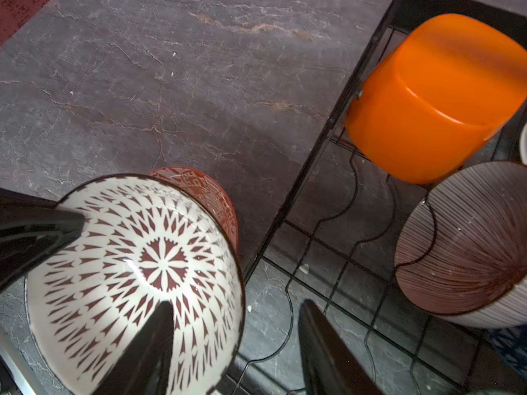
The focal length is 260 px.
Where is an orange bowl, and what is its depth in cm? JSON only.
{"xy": [438, 102], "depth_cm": 18.0}
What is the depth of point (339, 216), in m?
0.261
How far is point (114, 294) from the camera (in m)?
0.168
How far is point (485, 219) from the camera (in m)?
0.210
